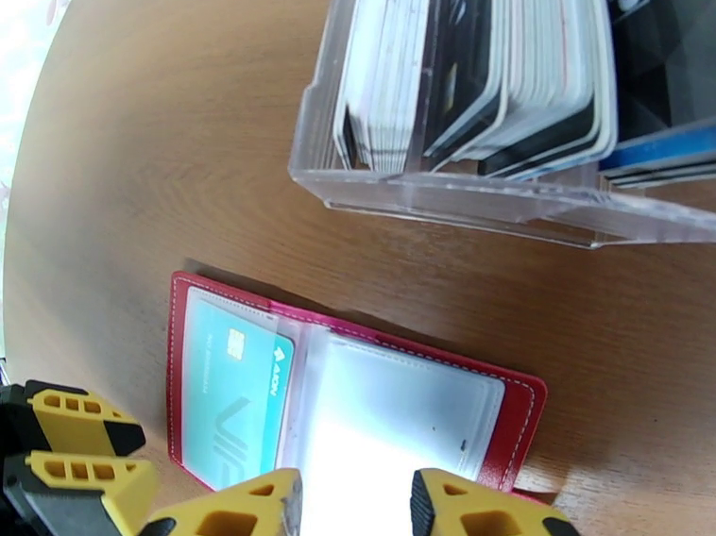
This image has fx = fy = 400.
Query: With 12 o'clock as straight ahead, which is closer to the direction of the teal credit card at pixel [237, 362] for a viewer in front of the camera looking back at it: 9 o'clock or 3 o'clock?
A) 3 o'clock B) 9 o'clock
Result: A)
Query: If something struck the teal credit card at pixel [237, 362] on its right as seen in the photo, would the teal credit card at pixel [237, 362] move toward the middle or the edge of the frame?
A) the edge B) the middle
Result: A)
